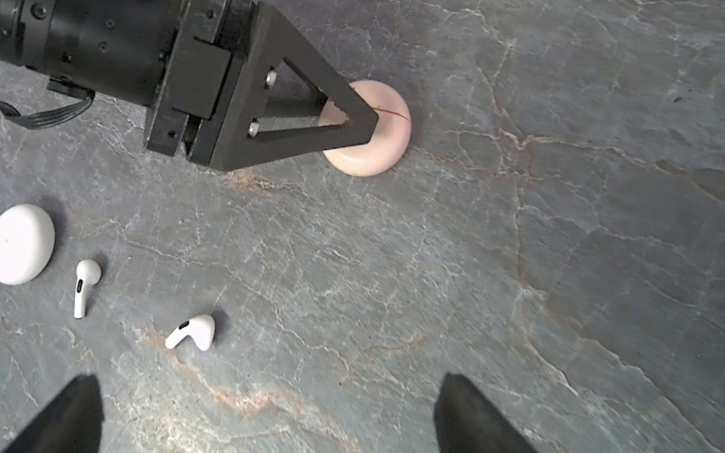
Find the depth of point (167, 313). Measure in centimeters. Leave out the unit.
26.8

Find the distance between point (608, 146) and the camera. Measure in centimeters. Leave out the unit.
24.5

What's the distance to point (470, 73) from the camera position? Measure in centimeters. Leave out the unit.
26.2

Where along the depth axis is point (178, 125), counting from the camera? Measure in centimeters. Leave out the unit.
16.6

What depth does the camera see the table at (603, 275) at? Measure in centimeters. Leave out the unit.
23.7

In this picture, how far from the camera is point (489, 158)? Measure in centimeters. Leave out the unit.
25.3

